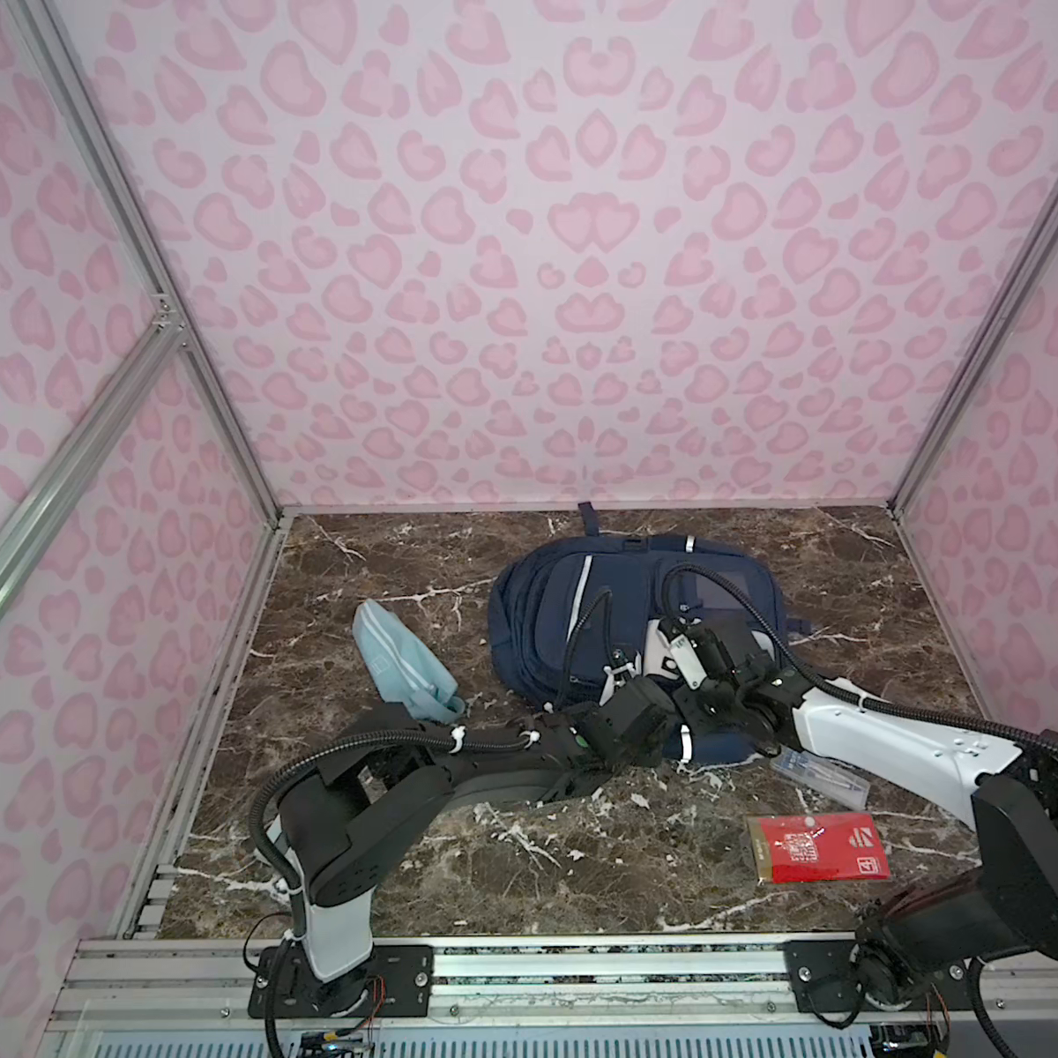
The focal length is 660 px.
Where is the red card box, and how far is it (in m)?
(787, 850), 0.835 m
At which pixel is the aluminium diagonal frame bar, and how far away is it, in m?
(163, 331), 0.913 m
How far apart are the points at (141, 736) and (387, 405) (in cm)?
60.8
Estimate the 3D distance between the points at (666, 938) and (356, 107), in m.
1.058
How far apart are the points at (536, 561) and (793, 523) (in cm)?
49.1
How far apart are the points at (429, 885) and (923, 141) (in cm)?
110.9
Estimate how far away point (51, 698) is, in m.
0.756
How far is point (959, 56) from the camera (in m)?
0.752
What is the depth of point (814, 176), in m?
0.848
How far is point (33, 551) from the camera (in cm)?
67.6
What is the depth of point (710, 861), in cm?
83.5
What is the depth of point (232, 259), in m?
0.914
